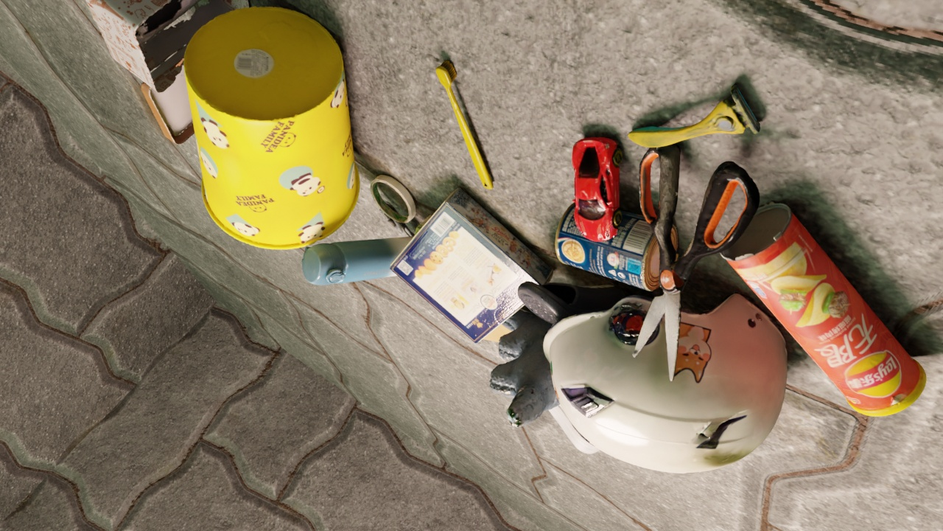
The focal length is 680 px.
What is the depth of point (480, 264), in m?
0.965
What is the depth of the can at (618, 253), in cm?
73.3
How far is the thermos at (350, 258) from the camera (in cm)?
104.5
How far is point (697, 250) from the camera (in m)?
0.608
